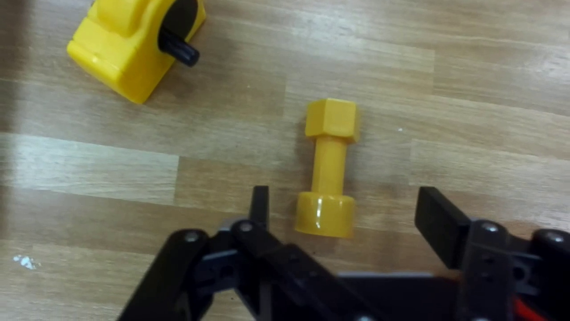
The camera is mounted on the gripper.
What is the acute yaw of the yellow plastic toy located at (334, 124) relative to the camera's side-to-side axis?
83°
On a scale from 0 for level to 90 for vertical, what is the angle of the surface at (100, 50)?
5°
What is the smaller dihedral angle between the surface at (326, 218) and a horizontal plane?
12°
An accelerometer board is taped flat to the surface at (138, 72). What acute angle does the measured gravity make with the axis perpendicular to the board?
90°
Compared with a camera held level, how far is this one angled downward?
84°
